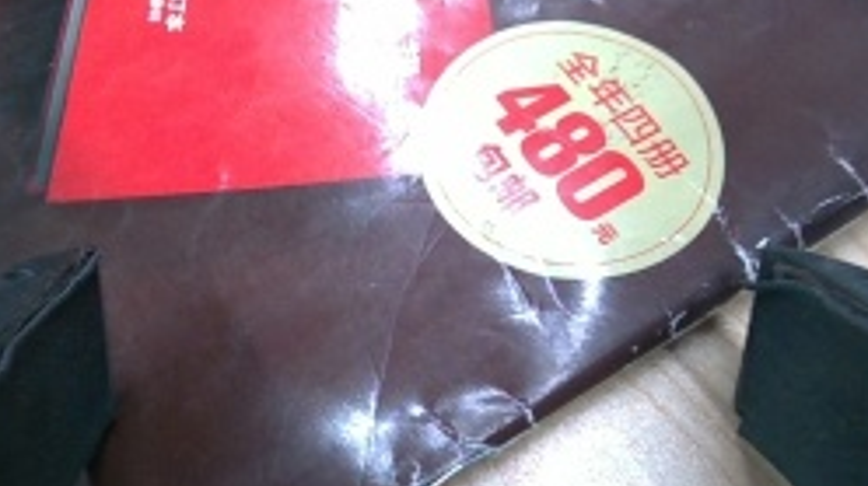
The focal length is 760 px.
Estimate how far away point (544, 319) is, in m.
0.09
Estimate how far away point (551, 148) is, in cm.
9.7
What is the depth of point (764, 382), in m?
0.08
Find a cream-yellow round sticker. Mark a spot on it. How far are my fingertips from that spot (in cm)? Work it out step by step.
Where the fingertips would meet: at (419, 278), depth ≈ 11.2 cm
Cream-yellow round sticker: at (575, 166), depth ≈ 9.6 cm
Forward = object depth - fingertip depth = 9.6 - 11.2 = -1.6 cm
Right of the fingertips ≈ 1.9 cm
Down from the fingertips ≈ -1.5 cm
Distance = √(forward² + right² + down²) = √((-1.6)² + 1.9² + (-1.5)²) = 2.9 cm
